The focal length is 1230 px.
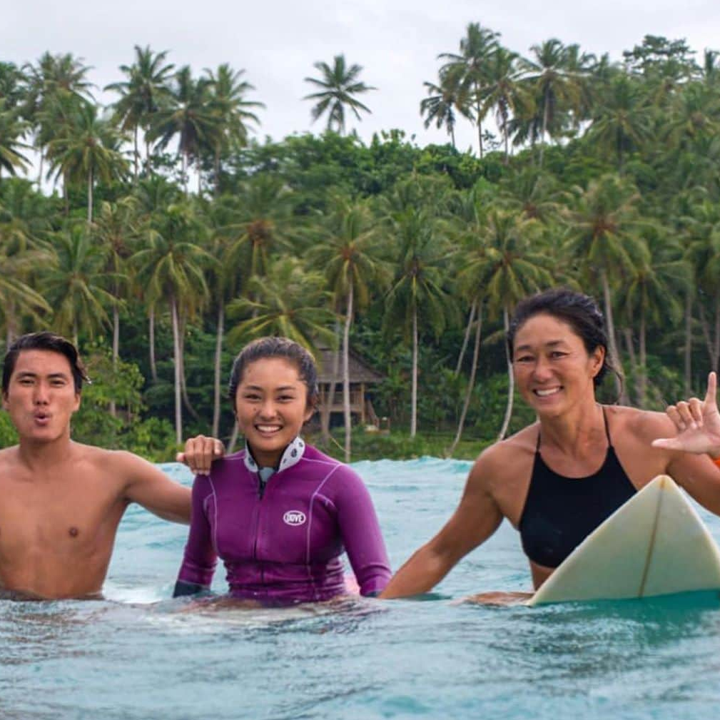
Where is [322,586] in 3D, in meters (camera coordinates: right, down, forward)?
(-0.15, 0.90, 4.90)

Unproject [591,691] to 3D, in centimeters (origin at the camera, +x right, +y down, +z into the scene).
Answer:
(63, 90, 336)

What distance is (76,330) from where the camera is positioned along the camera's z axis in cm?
3768

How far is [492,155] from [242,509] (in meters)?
55.8

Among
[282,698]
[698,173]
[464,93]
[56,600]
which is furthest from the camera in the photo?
[464,93]

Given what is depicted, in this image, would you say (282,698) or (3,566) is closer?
(282,698)

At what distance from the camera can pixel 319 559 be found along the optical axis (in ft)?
16.0

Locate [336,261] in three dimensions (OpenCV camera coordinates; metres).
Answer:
(-0.75, -3.15, 39.52)

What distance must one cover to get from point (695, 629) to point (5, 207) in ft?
140

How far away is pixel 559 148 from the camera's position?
193 ft

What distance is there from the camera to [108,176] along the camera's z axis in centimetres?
4769

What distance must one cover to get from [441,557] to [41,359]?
1792mm

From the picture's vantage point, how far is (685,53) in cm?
7030

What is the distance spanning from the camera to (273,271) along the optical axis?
129 ft

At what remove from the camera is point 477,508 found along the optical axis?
4.53 metres

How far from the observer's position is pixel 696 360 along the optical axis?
44428 millimetres

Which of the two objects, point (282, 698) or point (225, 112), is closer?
point (282, 698)

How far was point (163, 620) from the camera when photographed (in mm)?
4695

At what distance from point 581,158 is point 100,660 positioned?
172ft

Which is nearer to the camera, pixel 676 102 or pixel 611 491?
pixel 611 491

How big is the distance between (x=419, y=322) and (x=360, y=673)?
38.3 m

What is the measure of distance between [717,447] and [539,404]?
613 mm

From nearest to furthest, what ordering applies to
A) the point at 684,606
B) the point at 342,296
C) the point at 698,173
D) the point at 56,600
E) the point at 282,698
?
the point at 282,698
the point at 684,606
the point at 56,600
the point at 342,296
the point at 698,173
